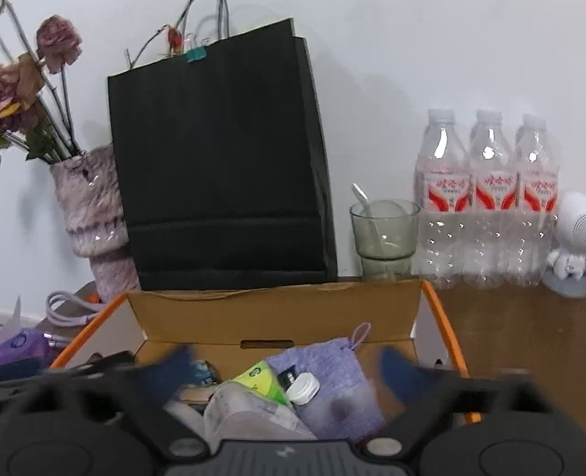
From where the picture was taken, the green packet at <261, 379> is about 0.263 m away.
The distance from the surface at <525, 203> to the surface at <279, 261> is 0.315 m.
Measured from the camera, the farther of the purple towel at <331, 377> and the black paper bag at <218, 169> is the black paper bag.
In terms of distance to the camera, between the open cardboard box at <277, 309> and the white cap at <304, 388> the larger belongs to the open cardboard box.
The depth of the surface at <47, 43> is 0.260 m.
